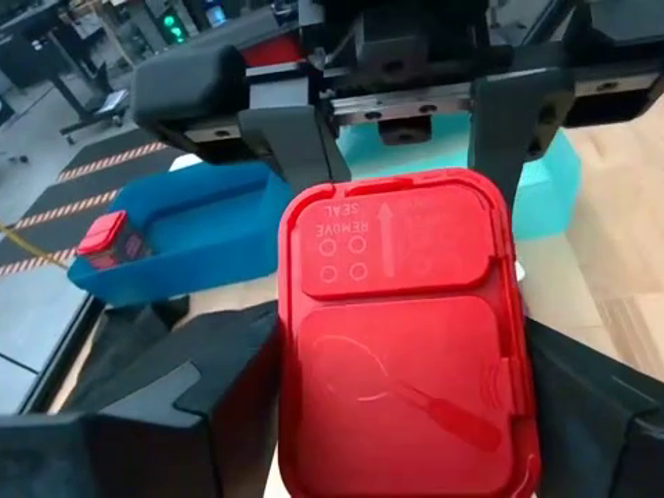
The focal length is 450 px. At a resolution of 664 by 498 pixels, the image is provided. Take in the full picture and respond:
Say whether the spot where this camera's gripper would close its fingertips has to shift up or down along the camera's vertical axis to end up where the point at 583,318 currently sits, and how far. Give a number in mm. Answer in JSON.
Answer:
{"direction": "down", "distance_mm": 33}

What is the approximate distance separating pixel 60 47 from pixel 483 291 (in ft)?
15.703

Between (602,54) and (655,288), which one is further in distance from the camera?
(655,288)

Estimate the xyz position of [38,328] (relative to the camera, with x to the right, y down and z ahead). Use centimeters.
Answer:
(-143.0, 38.9, 221.9)

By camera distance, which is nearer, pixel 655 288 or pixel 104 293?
pixel 655 288

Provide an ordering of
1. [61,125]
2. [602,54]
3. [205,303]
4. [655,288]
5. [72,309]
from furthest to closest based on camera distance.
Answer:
1. [61,125]
2. [72,309]
3. [205,303]
4. [655,288]
5. [602,54]

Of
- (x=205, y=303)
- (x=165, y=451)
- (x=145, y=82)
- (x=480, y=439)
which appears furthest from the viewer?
(x=205, y=303)

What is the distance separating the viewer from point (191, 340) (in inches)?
16.51

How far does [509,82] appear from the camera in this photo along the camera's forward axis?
0.129 meters

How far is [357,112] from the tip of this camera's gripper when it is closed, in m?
0.090

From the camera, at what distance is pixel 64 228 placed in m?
2.924

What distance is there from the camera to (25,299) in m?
2.476

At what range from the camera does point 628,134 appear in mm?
446

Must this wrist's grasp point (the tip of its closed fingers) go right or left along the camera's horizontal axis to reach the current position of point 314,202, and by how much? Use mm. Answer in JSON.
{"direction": "left", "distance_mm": 18}

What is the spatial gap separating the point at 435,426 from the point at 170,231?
0.615 m

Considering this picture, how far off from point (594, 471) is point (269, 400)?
0.053 metres

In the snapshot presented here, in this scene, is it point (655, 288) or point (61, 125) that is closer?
point (655, 288)

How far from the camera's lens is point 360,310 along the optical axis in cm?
8.5

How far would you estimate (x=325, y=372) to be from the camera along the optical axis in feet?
0.279

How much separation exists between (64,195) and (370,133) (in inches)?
134.56

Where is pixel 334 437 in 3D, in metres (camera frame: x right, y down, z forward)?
(0.000, 0.035, 0.082)

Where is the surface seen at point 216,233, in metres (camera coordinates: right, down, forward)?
(-0.150, -0.020, 0.593)

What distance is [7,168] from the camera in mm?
4326

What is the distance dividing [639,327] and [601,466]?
0.304 meters

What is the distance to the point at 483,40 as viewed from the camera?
14.6cm

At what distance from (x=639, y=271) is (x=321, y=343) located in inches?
13.70

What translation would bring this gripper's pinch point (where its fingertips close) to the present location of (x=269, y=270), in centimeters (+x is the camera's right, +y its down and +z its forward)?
(-8.3, 0.4, 38.6)
